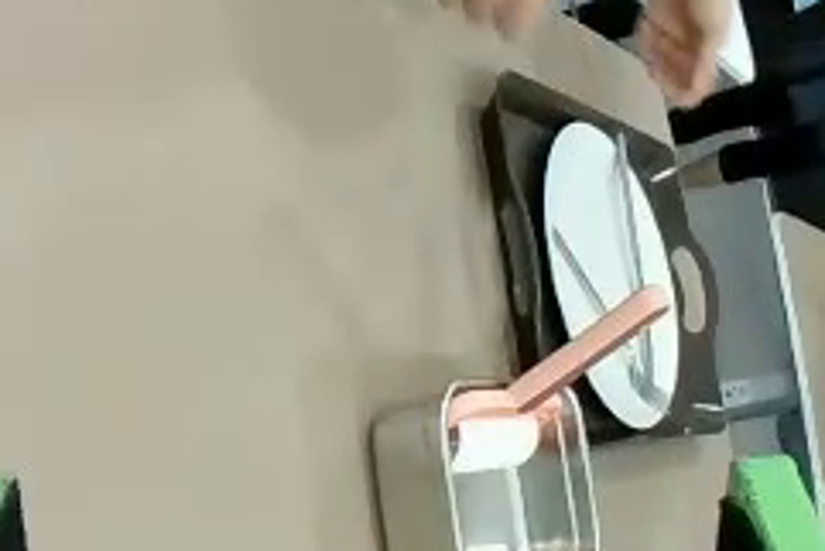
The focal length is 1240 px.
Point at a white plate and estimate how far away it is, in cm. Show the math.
Position in the image: (583, 186)
Edges: (578, 123), (643, 428)
Size in pixels = sqrt((643 - 578)^2 + (428 - 123)^2) = 312 px
True size ≈ 25.4 cm
Distance from the camera = focal length * true size / size in pixels = 1240 * 25.4 / 312 = 100.9 cm
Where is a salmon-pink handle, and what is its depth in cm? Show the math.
Position in the image: (652, 302)
Edges: (512, 404), (667, 290)
Size in pixels = sqrt((667 - 512)^2 + (404 - 290)^2) = 192 px
True size ≈ 10.9 cm
Distance from the camera = focal length * true size / size in pixels = 1240 * 10.9 / 192 = 70.4 cm
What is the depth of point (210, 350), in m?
0.594
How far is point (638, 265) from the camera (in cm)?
106.7
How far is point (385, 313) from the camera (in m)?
0.733
